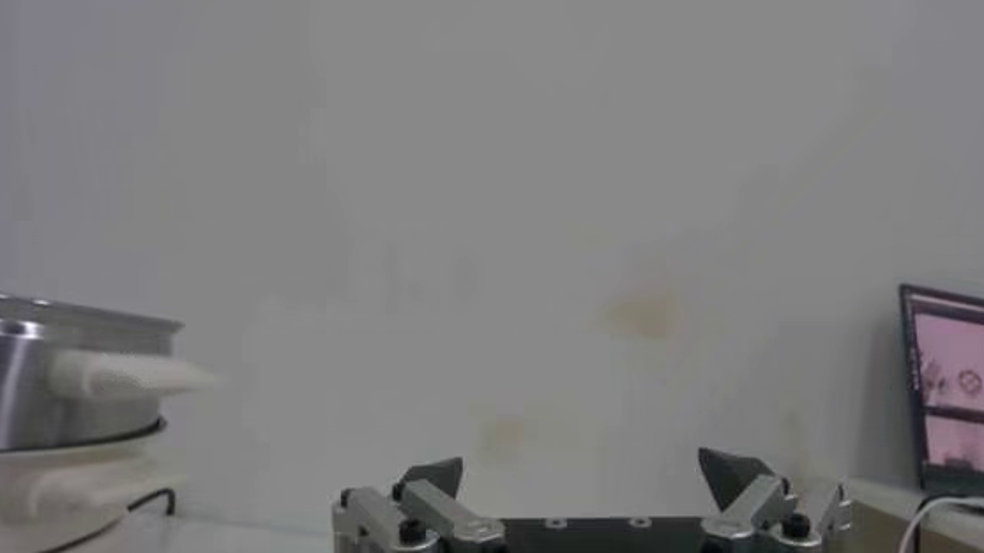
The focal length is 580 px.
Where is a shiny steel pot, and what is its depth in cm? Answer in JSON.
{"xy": [83, 370], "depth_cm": 29.3}
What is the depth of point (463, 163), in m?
0.758
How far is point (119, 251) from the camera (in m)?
0.710
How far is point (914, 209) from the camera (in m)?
0.809
